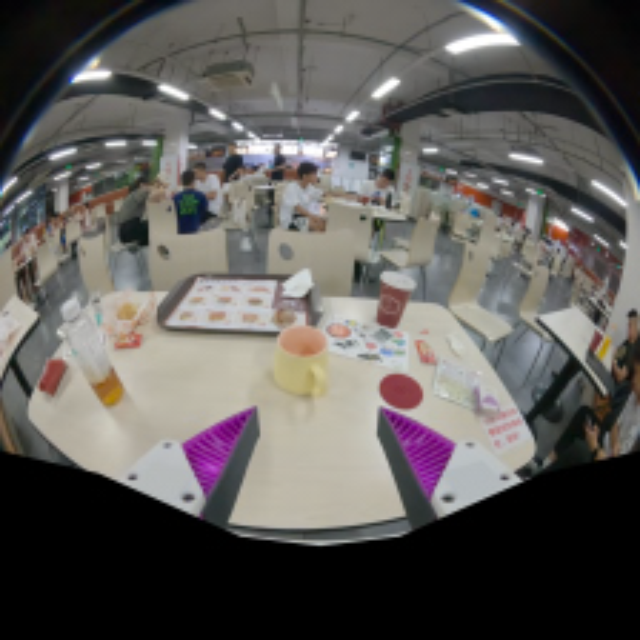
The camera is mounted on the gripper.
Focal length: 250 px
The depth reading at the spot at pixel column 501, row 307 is 9.1 feet.
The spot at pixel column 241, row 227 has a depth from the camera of 8.4 feet.
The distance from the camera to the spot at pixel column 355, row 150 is 21.4 feet.
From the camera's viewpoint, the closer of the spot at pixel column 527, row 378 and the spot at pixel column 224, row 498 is the spot at pixel column 224, row 498.
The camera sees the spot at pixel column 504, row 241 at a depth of 10.1 feet.
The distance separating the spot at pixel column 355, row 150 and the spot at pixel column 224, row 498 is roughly 27.9 feet.
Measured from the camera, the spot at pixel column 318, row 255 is 3.1 feet away.
